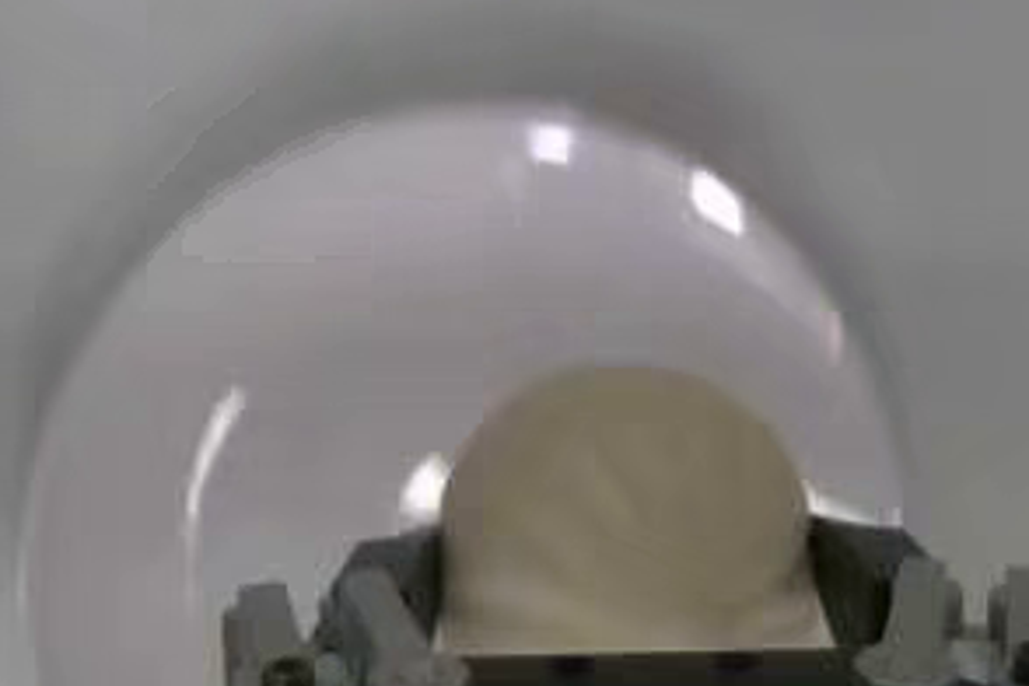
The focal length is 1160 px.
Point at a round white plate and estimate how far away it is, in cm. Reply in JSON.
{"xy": [467, 250], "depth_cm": 42.8}
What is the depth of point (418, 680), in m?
0.156
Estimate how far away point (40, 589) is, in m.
0.371
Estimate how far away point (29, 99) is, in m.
0.406
